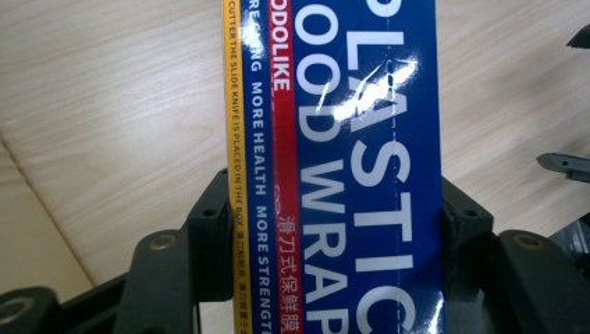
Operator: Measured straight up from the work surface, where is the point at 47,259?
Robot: Roughly 0.030 m.
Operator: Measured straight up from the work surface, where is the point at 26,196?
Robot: Roughly 0.017 m.
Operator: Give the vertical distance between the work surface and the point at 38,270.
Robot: Roughly 0.041 m.
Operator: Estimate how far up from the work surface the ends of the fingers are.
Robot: Roughly 0.129 m.
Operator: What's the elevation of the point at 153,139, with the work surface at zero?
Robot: Roughly 0.000 m.
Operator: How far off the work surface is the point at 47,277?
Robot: Roughly 0.038 m.
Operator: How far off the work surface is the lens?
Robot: Roughly 0.235 m.
